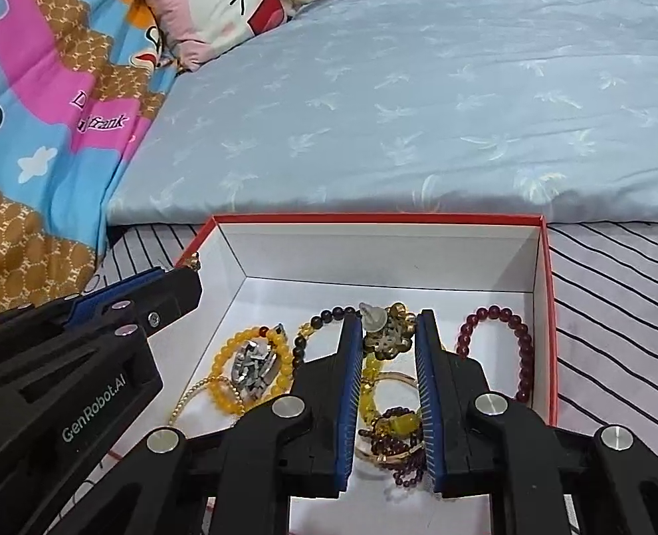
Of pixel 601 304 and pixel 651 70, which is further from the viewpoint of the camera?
pixel 651 70

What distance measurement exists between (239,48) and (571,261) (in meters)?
0.79

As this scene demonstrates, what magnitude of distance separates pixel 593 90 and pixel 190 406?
0.48 meters

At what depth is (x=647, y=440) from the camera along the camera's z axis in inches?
6.08

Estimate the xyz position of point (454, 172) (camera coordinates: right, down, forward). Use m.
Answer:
(0.097, -0.074, 0.302)

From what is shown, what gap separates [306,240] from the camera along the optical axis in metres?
0.28

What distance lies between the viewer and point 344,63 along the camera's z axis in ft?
1.79

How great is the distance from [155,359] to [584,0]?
35.38 inches

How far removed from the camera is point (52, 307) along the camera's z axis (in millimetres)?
133

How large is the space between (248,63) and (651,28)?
728mm

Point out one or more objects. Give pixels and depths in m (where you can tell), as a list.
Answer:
- dark red bracelet [497,345]
- like gold ornament [383,327]: 0.130 m

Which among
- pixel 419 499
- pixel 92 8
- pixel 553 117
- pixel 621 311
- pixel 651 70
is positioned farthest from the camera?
pixel 92 8

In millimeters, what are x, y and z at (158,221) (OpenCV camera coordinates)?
(-185, -45, 417)

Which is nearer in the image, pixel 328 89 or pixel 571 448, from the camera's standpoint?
pixel 571 448

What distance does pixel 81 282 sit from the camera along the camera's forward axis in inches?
16.20

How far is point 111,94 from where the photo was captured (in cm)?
57.4

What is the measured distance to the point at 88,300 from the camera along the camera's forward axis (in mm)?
136

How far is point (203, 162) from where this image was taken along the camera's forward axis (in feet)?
1.40
